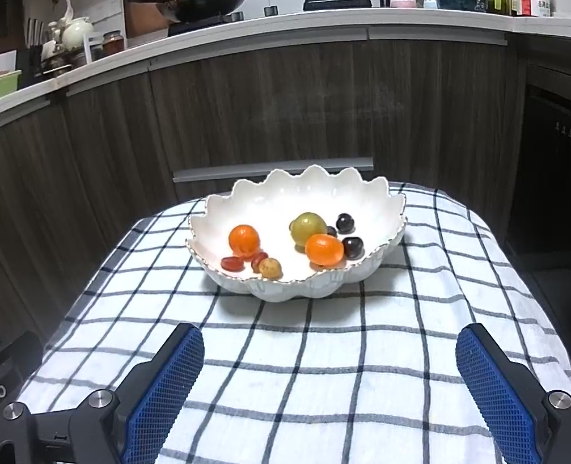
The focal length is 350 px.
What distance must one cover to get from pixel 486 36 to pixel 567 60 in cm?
24.5

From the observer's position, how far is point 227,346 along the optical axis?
0.348m

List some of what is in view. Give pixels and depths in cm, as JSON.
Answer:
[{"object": "checked cloth", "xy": [325, 403], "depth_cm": 27.2}]

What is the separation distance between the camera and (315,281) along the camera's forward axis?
33.1 cm

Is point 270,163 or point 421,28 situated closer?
point 421,28

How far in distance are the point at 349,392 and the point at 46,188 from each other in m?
1.042

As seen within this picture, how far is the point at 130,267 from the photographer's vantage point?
49.4 cm

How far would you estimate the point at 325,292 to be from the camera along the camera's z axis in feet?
1.158

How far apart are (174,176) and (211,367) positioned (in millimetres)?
775

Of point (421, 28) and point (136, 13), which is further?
point (136, 13)

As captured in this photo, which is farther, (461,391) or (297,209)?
(297,209)

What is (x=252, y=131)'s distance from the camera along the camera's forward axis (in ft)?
2.915

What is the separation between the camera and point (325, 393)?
0.281 m

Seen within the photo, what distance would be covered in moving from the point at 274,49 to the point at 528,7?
0.685m

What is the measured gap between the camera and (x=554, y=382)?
0.211m

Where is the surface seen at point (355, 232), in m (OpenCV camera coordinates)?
(0.097, 0.001, 0.482)

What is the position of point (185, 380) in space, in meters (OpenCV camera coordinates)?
(-0.032, 0.046, 0.099)

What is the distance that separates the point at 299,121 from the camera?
0.855 m
